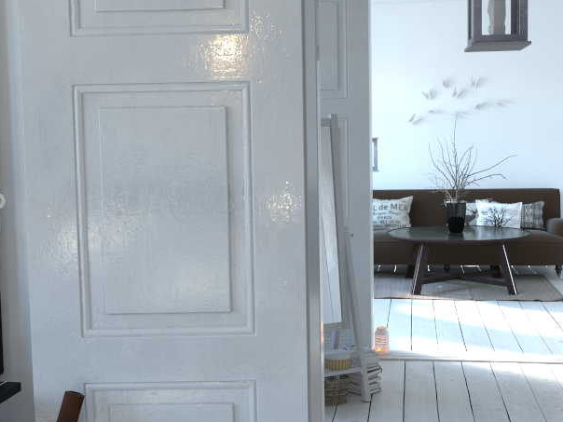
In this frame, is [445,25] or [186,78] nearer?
[186,78]

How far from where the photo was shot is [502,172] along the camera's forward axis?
28.8 feet

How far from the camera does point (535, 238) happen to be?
7.86 m

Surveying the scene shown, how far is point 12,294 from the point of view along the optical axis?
2.18m

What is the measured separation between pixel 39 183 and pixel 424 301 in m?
5.37

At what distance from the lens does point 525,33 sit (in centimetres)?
322

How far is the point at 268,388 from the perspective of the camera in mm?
1999

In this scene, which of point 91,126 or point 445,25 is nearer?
point 91,126

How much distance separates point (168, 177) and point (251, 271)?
11.8 inches

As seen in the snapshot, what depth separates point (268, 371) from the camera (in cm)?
200

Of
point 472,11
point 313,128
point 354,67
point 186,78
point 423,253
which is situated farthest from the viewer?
point 423,253

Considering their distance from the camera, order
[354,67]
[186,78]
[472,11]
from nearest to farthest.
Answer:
[186,78] → [472,11] → [354,67]

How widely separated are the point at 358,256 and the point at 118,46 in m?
3.23

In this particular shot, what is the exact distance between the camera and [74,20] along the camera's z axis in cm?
193

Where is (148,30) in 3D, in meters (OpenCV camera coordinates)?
(-0.31, -0.42, 1.93)

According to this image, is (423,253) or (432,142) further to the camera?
(432,142)

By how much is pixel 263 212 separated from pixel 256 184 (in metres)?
0.07

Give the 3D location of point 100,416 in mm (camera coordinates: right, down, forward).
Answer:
(-443, 503, 2012)

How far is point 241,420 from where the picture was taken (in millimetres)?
2014

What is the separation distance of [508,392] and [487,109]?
4.89 metres

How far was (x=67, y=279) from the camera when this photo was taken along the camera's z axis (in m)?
1.98

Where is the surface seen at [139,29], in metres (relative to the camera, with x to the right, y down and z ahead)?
(-0.33, -0.43, 1.93)

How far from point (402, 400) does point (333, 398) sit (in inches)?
14.6
